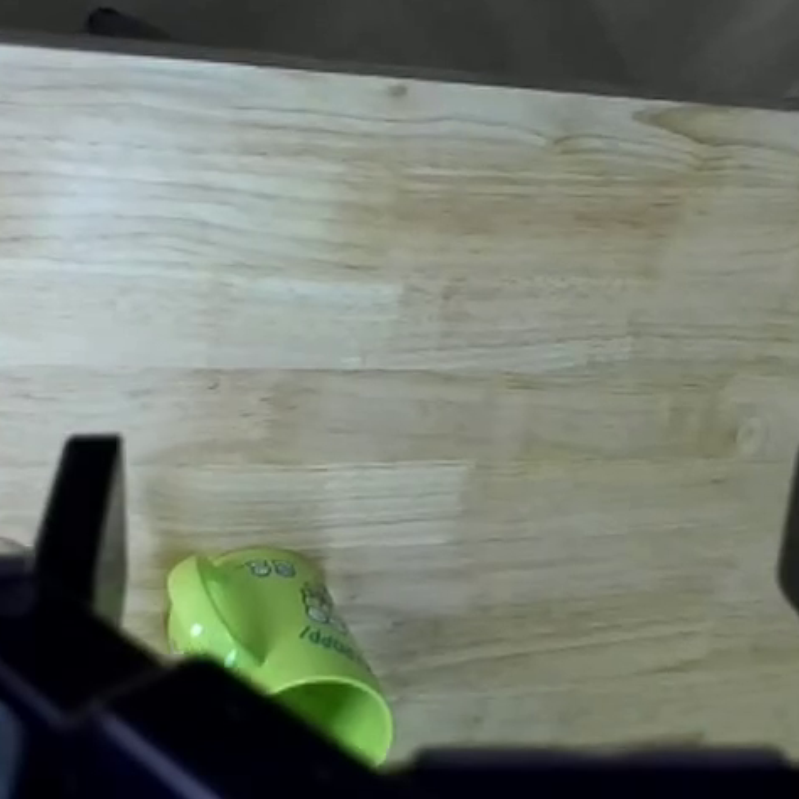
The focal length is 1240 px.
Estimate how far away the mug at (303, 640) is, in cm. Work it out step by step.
Actual size ≈ 10.2 cm
Opposite edges: (174, 566), (374, 681)
Size in pixels = √((374 - 174)² + (681 - 566)²) = 231 px
Depth = focal length × actual size / size in pixels = 1240 × 10.2 / 231 = 54.8 cm
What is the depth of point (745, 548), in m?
0.70
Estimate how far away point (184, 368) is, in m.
0.55
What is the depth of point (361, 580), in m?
0.64
